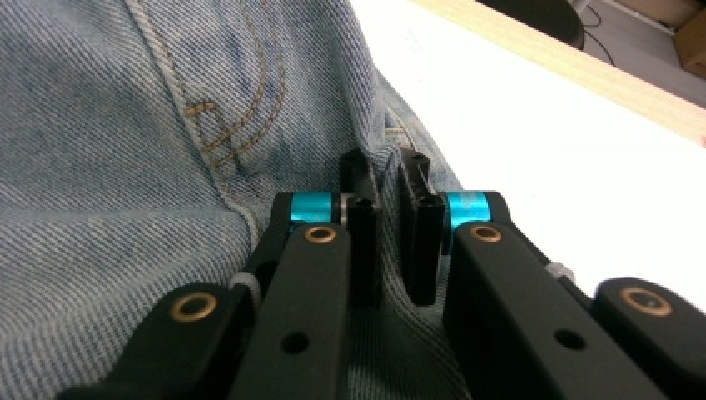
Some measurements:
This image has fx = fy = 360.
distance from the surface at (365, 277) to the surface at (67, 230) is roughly 3.1 inches
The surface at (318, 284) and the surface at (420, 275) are 1.4 inches apart.
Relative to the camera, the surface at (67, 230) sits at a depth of 3.7 inches.
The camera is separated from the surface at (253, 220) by 4.3 inches.
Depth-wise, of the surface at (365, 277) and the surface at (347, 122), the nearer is the surface at (365, 277).
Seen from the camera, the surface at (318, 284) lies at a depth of 2.5 inches.
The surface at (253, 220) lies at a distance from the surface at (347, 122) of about 1.8 inches.
